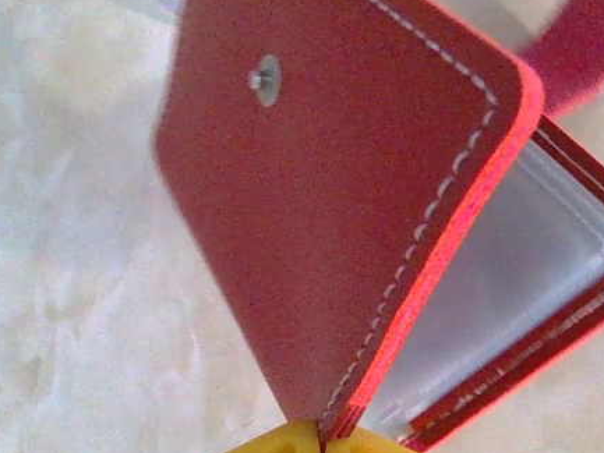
From where the camera is, is the spot at pixel <469, 406> the more distant one compared to the card holder located at <342, 181>?
Options: Yes | No
=> Yes
When you look at this photo, can you tell me which of the two, the small metal stud located at <265, 81> or the spot at pixel <356, 68>, is positioned farther away from the camera that took it?
Options: the small metal stud located at <265, 81> | the spot at pixel <356, 68>
=> the small metal stud located at <265, 81>
How far away does the spot at pixel <292, 234> sit from the point where this was shot?
Options: 9 centimetres | 19 centimetres
=> 9 centimetres
How much farther away does the spot at pixel <219, 406> sit than the spot at pixel <382, 183>?
Options: 7 centimetres | 4 centimetres
=> 7 centimetres
Give the depth of the spot at pixel <251, 297> relative to the camera.
Options: 11 centimetres | 19 centimetres
=> 11 centimetres
Tell me if the spot at pixel <204, 166> is beyond 9 centimetres from the camera.
Options: Yes | No
=> Yes
Distance between the small metal stud located at <265, 81> and the card holder located at <342, 181> please
I need it in centimetres. Round it.
=> 3 centimetres
